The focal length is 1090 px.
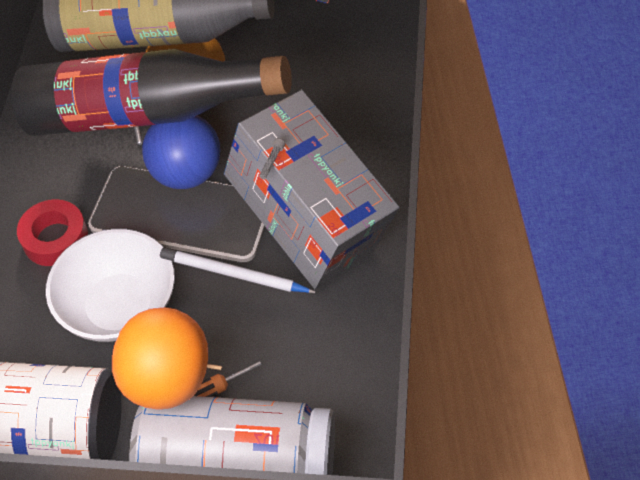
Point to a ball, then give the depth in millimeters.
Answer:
(181,152), 908 millimeters

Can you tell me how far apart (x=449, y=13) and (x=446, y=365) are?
39.0 cm

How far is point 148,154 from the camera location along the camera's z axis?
3.019ft

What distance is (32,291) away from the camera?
0.92m

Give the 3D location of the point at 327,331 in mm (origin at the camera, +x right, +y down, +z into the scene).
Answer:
(6, 74, 882)

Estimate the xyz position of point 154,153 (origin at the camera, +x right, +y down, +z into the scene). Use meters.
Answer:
(-0.139, -0.073, 0.914)

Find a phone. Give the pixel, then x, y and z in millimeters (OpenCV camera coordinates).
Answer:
(179, 215), at (-122, -21, 943)

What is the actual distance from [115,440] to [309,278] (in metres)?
0.20

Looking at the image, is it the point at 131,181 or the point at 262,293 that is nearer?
the point at 262,293

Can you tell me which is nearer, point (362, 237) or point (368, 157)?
point (362, 237)

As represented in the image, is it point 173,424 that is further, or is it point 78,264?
point 78,264

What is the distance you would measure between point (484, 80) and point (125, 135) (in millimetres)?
340

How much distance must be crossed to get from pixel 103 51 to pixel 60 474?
52.4cm

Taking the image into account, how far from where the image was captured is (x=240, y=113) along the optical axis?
3.330 feet

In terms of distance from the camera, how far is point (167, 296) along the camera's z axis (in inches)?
34.12

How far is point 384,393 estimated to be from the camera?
2.784 ft

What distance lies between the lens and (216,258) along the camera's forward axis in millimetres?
926

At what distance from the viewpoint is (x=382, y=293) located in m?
0.90

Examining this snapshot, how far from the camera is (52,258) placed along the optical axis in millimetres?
921
